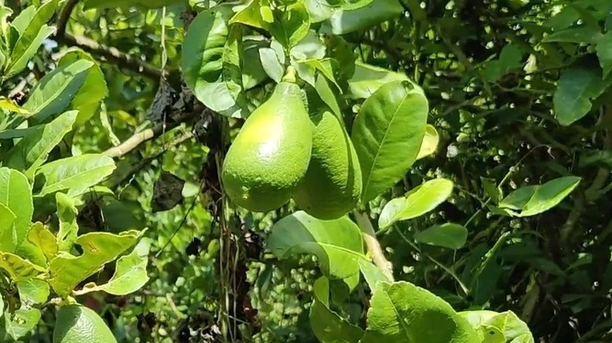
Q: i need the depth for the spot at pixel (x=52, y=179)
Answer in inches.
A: 41.0in
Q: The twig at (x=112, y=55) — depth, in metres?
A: 1.471m
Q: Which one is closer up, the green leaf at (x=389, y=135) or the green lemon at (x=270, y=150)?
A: the green lemon
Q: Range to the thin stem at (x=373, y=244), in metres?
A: 1.032m
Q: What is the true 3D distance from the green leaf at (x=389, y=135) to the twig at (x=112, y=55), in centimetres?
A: 55.2cm
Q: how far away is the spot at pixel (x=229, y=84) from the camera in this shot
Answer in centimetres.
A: 99.9cm
